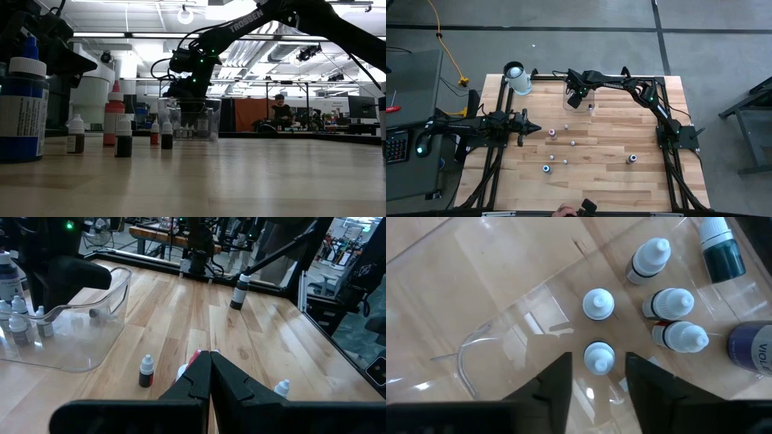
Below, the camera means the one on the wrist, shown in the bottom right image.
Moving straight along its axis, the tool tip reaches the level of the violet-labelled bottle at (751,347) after 0.9 centimetres.
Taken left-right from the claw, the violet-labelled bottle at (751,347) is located 9.3 centimetres to the right.
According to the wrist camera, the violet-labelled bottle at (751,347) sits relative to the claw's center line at 0.3 centimetres up.
